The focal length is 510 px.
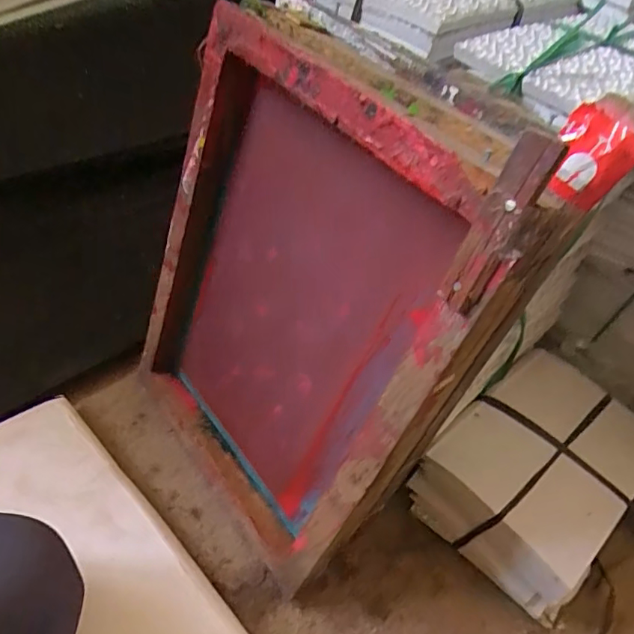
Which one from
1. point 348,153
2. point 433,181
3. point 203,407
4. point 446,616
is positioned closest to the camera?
point 433,181

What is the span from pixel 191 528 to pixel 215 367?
0.629 feet

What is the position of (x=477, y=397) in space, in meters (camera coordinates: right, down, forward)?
(0.207, 0.105, 0.655)

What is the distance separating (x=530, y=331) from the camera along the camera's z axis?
64.3cm

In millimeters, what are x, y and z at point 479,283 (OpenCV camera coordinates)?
(99, -20, 314)

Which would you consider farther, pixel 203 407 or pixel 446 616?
pixel 203 407

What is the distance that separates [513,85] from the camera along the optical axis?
0.392 meters

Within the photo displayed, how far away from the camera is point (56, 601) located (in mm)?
401

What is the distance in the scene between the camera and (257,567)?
0.559 meters

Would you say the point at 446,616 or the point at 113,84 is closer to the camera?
the point at 446,616

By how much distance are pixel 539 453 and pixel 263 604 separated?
0.349 meters

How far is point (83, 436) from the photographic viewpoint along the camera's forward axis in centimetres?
59.8

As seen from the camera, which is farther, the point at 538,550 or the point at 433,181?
the point at 538,550

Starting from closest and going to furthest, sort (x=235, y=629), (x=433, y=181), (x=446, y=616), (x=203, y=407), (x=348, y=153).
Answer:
(x=433, y=181), (x=348, y=153), (x=235, y=629), (x=446, y=616), (x=203, y=407)

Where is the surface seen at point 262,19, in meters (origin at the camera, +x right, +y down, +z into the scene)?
(-0.046, -0.252, 0.451)

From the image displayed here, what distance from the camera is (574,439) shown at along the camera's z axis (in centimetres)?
60.3

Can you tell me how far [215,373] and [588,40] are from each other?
1.693 feet

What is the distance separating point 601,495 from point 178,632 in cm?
46.6

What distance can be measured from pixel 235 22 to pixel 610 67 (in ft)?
1.028

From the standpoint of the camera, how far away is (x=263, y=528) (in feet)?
1.862

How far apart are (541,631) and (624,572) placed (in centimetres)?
14.0

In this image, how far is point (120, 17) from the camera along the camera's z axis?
612 mm

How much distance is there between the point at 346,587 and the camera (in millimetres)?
554
